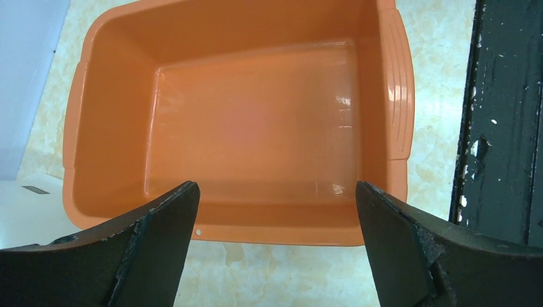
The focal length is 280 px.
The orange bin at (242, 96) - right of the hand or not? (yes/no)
no

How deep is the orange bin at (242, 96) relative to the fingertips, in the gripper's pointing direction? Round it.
That'd be 24 cm.

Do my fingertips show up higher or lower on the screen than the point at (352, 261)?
In the 2D image, the fingertips appear higher than the point at (352, 261).

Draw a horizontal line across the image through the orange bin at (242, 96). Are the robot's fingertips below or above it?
In the image, the robot's fingertips are below the orange bin at (242, 96).

